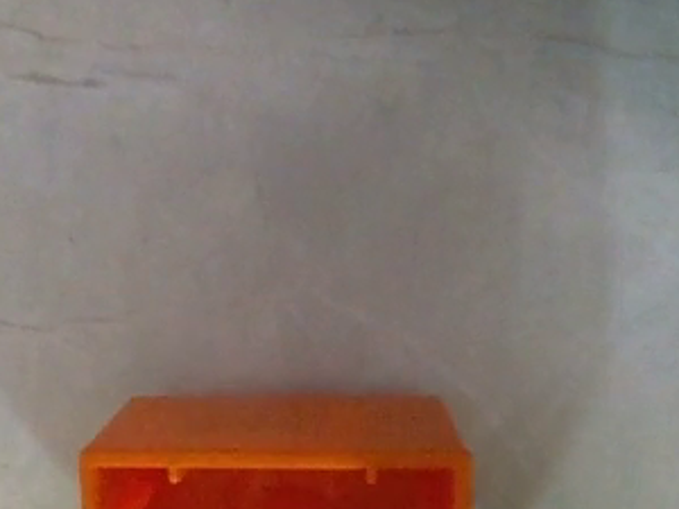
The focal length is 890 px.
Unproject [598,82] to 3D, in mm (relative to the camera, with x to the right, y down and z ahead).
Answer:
(25, -17, 90)

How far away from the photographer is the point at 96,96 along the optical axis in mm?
92

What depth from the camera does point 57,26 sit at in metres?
0.091

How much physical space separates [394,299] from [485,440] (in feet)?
0.057

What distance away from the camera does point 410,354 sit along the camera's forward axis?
9.3 cm

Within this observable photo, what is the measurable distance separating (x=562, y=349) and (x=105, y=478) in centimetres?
4.7

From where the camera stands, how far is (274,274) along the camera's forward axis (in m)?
0.093

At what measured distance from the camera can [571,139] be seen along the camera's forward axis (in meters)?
0.091

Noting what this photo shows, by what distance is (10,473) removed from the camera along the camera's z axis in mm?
96

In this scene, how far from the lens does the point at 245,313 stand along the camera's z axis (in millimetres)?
93

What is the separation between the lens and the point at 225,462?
75 mm

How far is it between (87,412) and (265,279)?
0.025m

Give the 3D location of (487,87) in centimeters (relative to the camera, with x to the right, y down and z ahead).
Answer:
(1.5, -1.7, 9.1)

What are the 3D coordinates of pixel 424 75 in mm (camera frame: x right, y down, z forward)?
(8, -18, 91)

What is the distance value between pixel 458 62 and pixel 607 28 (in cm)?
1.5

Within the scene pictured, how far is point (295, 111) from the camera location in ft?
0.300

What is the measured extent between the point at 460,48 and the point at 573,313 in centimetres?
2.9
